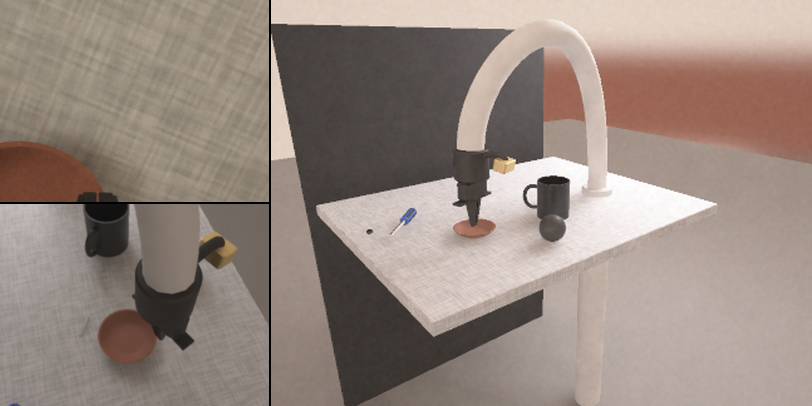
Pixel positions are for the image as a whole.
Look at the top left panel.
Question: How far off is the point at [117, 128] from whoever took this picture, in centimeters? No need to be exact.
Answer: approx. 18 centimeters

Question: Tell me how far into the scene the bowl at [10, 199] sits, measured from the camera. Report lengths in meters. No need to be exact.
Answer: approx. 0.18 meters

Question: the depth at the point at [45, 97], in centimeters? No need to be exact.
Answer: approx. 17 centimeters

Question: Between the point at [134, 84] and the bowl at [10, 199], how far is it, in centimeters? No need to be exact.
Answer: approx. 10 centimeters

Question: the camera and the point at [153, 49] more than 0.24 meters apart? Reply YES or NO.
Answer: NO

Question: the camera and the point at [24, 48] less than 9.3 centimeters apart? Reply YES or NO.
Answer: NO

